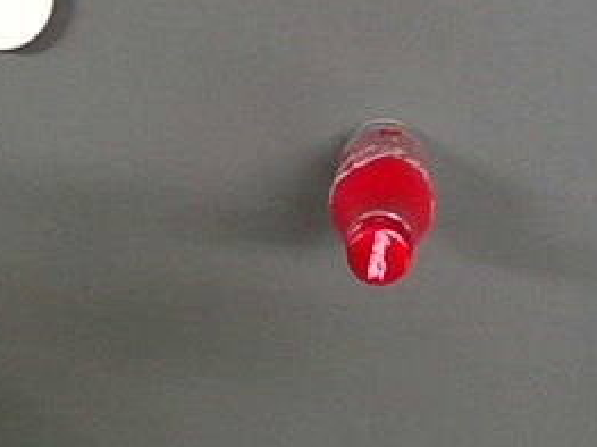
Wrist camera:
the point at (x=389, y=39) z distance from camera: 519 millimeters
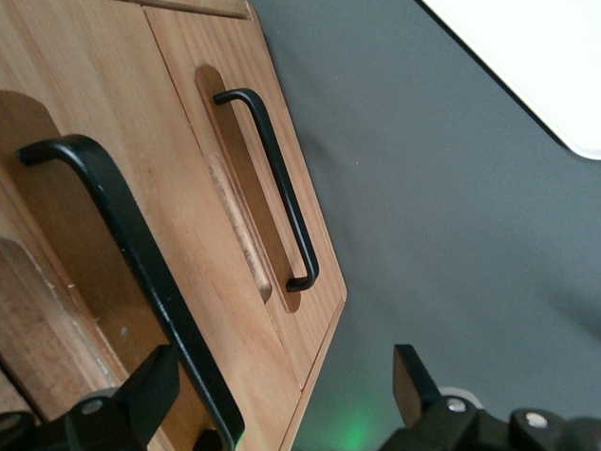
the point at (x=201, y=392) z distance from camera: 162 millimeters
